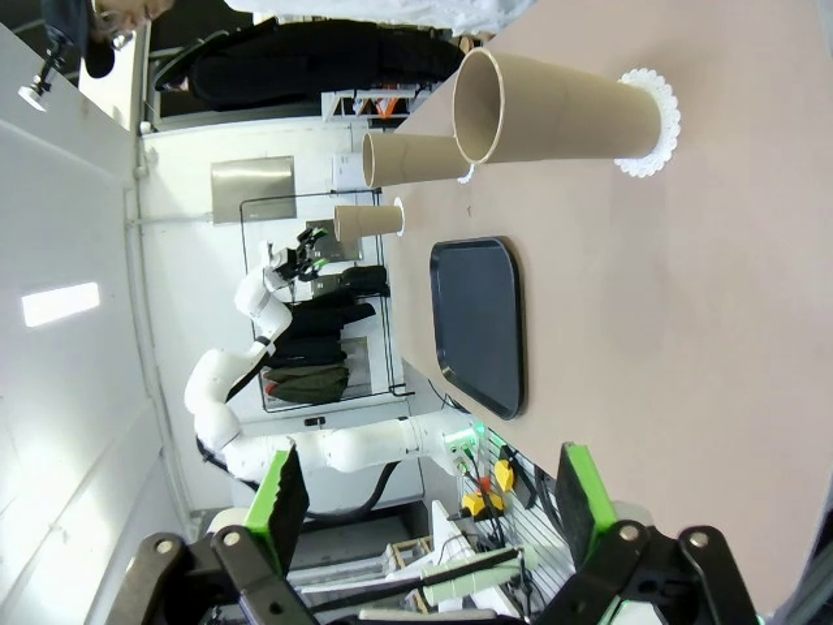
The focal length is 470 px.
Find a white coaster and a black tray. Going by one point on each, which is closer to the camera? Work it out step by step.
White coaster: pixel (643, 78), depth ≈ 33.5 cm
Black tray: pixel (475, 285), depth ≈ 73.9 cm
Comparison: 33.5 < 73.9
Answer: white coaster
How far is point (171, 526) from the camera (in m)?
3.652
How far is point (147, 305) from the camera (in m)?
4.040
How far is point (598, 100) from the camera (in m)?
0.298
